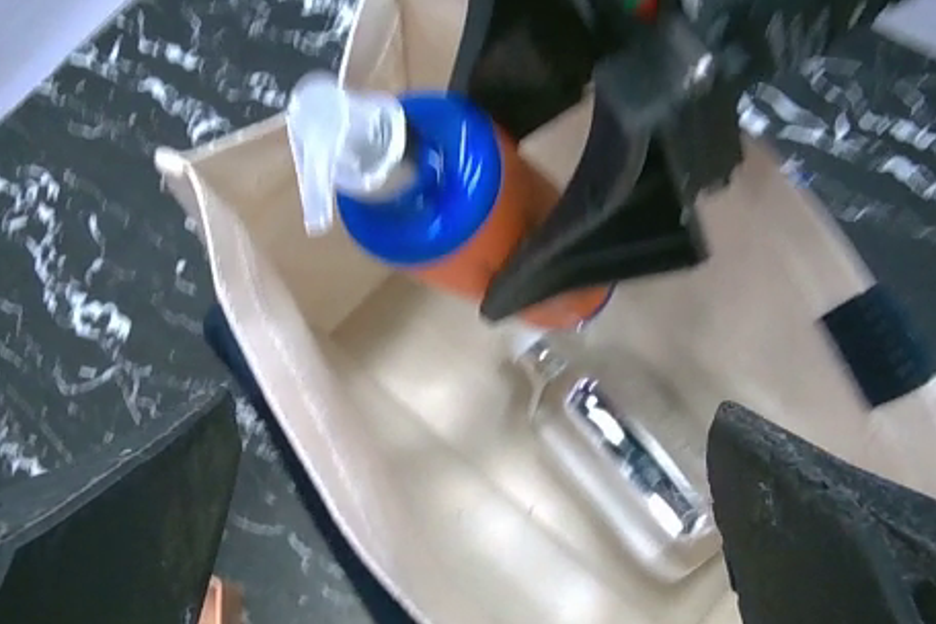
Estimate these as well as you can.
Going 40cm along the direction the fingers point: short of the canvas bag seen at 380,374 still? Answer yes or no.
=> No.
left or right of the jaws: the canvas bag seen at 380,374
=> Measured against the claw, the canvas bag seen at 380,374 lies left.
